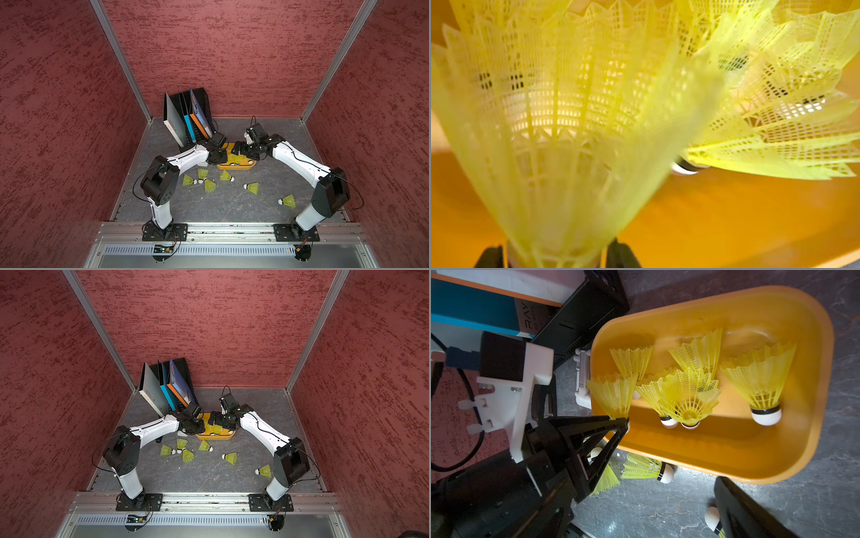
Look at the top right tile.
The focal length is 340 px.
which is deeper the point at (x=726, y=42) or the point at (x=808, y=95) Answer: The point at (x=808, y=95).
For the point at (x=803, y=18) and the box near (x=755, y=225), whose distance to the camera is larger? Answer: The box near (x=755, y=225).
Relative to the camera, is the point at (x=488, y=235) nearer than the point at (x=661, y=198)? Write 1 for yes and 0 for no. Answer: 1
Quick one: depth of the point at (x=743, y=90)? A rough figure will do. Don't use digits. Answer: One hundred seventy-eight millimetres.
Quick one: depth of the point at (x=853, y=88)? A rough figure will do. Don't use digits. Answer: Two hundred sixteen millimetres.
